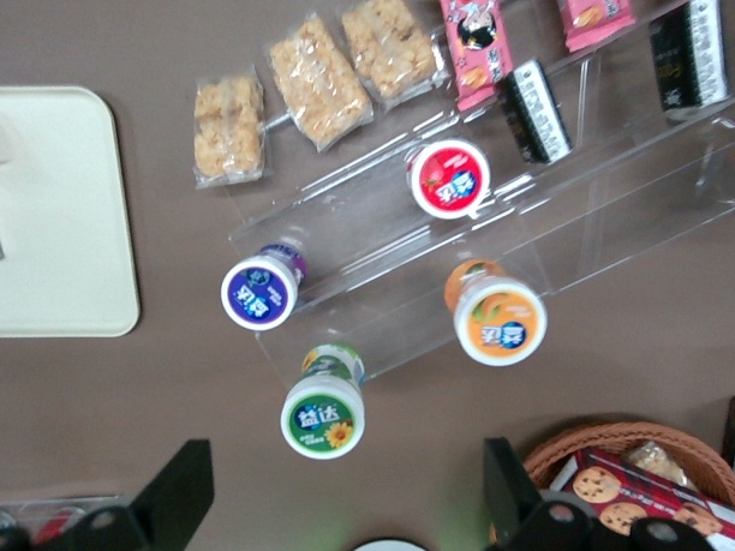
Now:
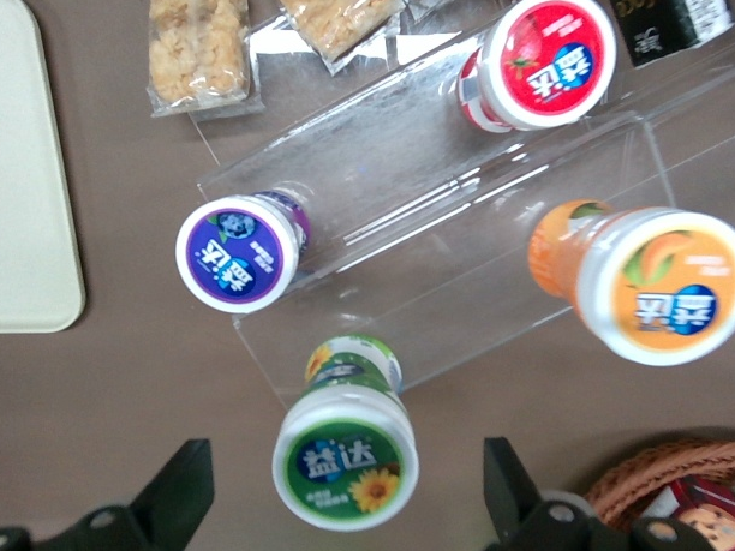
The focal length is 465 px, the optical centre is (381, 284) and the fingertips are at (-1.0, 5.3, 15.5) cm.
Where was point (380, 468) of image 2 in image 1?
[341, 422]
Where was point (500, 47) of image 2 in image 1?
[418, 172]
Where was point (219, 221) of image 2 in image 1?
[248, 274]
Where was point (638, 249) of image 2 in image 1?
[479, 302]
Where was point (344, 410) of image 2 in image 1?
[321, 389]
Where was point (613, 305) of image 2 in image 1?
[468, 332]
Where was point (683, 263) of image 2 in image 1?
[505, 310]
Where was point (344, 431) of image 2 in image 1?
[321, 400]
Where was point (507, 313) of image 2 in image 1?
[433, 330]
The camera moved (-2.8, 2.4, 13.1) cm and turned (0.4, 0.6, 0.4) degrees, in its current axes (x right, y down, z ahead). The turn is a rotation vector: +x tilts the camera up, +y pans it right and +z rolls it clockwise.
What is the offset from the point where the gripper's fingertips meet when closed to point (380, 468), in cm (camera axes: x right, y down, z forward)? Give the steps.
Match in image 1: (341, 422)
Lens distortion: small
Without the rotation = (341, 422) rotated by (-0.4, -0.6, -0.4) degrees = (337, 426)
Disparity in x = 337 - 380 = -43 px
Pixels from centre = 337 - 381 = -44 px
Depth = (focal length * move right - pixels from centre * move ahead) / disparity = (465 * (-2.8) - (-44) * 13.1) / (-43) = (-1302 - (-576.4)) / (-43) = -725.6 / (-43) = 16.9 cm
Right of the camera = (x - centre x) * depth / focal length = (380 - 381) * 16.9 / 465 = 0.0 cm
Down from the camera = (y - centre y) * depth / focal length = (468 - 284) * 16.9 / 465 = 6.7 cm
Offset = (right, down, depth) - fingertips = (0.0, 6.7, 16.9) - (-1.0, 5.3, 15.5) = (1.0, 1.4, 1.4) cm
Is that point where the fingertips would close? maybe
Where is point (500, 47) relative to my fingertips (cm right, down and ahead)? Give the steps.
Match in image 1: (418, 172)
Lens distortion: small
Without the rotation = (418, 172) rotated by (-0.4, -0.6, -0.4) degrees = (412, 175)
Disparity in y = 175 - 47 = 128 px
Pixels from centre = 175 - 284 = -109 px
Depth = (focal length * move down - pixels from centre * move ahead) / disparity = (465 * 2.4 - (-109) * 13.1) / 128 = (1116 - (-1427.9)) / 128 = 2543.9 / 128 = 19.9 cm
Right of the camera: about 5.1 cm
Down from the camera: about -10.3 cm
Offset = (right, down, depth) - fingertips = (5.1, -10.3, 19.9) - (-1.0, 5.3, 15.5) = (6.1, -15.6, 4.4) cm
Is that point where the fingertips would close? no
